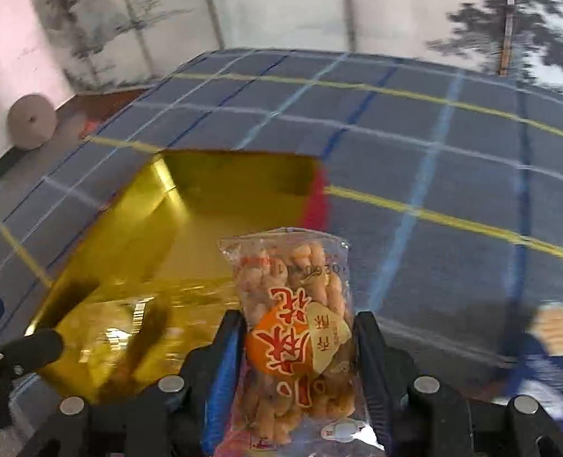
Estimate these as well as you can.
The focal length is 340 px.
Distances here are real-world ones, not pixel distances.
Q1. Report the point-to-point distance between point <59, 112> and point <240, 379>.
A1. about 323.1 cm

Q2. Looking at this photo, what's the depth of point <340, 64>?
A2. about 51.6 cm

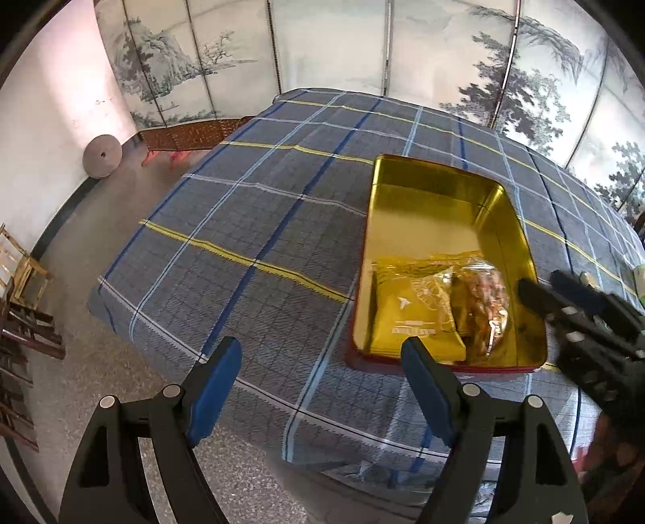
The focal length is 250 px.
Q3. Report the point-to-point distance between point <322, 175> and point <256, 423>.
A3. about 30.3 cm

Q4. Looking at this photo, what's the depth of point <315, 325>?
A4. about 21.1 cm

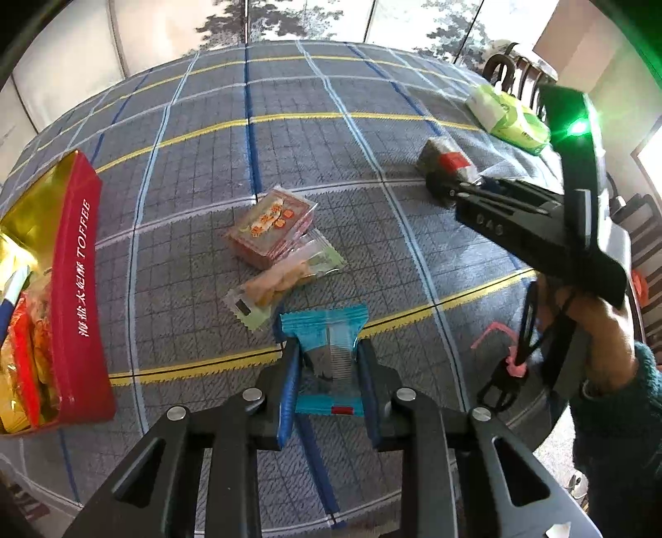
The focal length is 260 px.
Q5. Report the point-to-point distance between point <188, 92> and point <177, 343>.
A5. about 32.5 cm

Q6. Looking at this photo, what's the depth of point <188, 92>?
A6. about 23.3 cm

